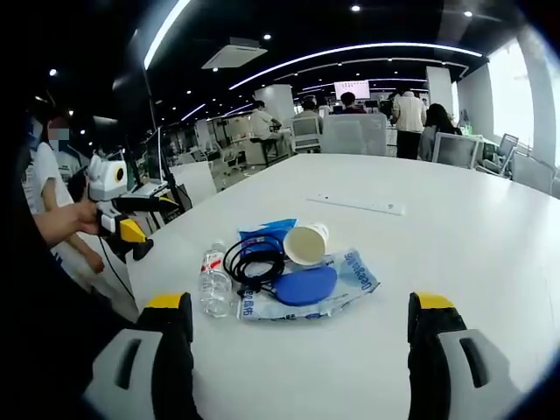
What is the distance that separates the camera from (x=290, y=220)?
42.3 centimetres

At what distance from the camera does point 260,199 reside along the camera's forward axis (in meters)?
0.671

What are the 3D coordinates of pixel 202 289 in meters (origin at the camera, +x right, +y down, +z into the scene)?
(-0.163, 0.133, 0.277)

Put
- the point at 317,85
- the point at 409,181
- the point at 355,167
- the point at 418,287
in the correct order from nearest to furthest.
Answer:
1. the point at 418,287
2. the point at 409,181
3. the point at 355,167
4. the point at 317,85

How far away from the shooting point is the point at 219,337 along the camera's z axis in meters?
0.233

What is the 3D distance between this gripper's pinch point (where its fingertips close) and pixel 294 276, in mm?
202

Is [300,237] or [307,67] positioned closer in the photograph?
[300,237]

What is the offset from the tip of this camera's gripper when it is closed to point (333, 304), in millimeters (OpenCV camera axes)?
(48, 85, 128)

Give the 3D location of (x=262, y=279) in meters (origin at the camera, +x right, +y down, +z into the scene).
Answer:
(-0.059, 0.117, 0.310)

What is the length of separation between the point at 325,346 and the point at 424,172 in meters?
0.833

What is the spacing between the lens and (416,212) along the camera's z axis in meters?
0.447

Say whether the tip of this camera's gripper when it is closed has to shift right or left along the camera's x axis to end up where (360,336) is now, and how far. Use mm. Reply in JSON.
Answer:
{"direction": "right", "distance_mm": 83}

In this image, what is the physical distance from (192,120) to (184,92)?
1.344 meters

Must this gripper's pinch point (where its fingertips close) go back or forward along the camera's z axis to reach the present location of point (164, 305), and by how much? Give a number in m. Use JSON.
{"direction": "back", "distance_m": 0.055}

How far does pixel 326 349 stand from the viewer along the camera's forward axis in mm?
204

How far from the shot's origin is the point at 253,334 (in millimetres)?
238

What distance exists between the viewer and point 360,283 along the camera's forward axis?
272 mm

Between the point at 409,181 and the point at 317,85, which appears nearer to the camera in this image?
the point at 409,181

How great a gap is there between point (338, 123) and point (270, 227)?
3.788ft

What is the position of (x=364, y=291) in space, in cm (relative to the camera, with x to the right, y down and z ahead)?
(10.8, 12.2, 25.8)

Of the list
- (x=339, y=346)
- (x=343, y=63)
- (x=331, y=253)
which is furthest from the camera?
(x=343, y=63)

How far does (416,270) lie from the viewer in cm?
28.6

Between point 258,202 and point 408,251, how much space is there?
50.5 cm

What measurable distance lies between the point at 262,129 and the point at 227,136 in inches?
78.57

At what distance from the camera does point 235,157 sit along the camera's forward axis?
4.539 metres

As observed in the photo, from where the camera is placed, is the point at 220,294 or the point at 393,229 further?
the point at 393,229

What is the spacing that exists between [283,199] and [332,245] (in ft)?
0.978
